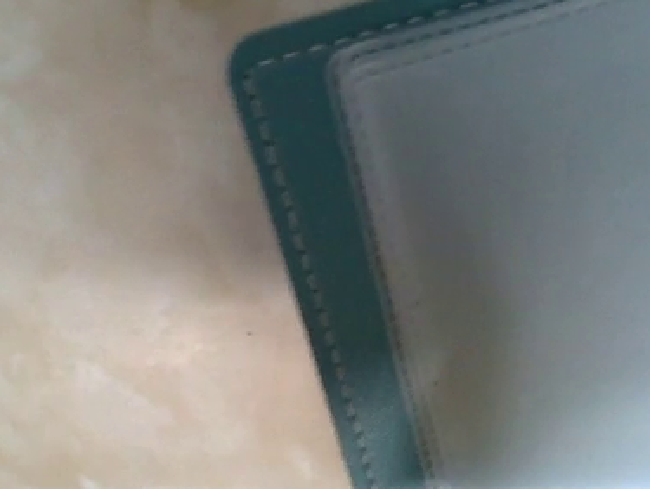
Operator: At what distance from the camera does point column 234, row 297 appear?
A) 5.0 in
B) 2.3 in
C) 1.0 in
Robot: A
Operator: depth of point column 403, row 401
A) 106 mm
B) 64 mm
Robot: A
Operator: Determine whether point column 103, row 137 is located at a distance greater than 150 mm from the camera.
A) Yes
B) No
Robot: B
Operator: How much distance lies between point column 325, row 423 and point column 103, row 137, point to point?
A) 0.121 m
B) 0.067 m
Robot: B
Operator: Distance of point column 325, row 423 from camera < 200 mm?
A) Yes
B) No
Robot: A
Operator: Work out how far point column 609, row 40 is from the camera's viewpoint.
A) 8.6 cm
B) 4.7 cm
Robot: A
